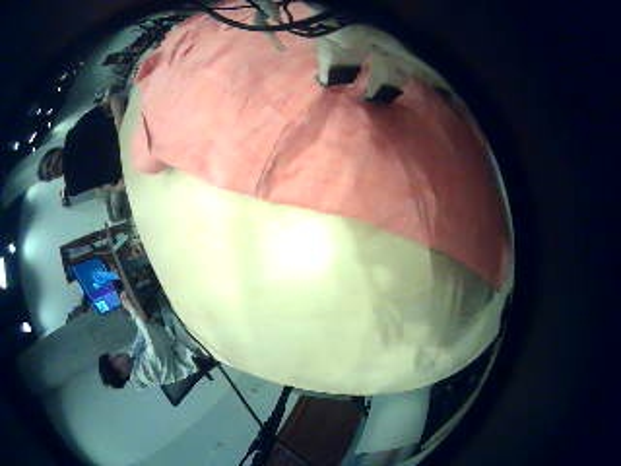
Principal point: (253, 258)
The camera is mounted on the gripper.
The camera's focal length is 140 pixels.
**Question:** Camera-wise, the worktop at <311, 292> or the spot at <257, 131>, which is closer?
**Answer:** the spot at <257, 131>

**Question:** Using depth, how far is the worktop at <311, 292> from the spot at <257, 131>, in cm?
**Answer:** about 11.1cm

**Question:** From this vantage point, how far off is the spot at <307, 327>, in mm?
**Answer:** about 112mm

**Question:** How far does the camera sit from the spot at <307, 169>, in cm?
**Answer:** about 6.2cm

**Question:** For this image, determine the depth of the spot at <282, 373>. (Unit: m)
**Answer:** about 0.163m

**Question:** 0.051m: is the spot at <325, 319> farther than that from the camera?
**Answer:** yes

